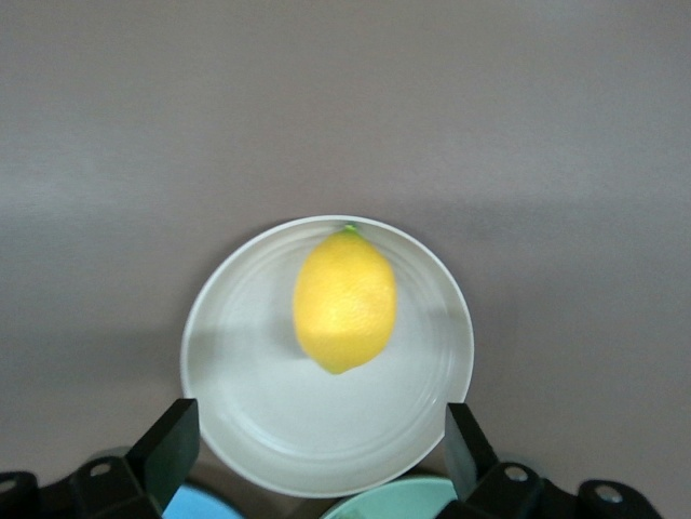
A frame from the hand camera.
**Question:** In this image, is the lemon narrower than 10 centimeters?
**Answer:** Yep

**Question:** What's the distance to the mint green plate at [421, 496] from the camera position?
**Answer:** About 31.3 centimeters

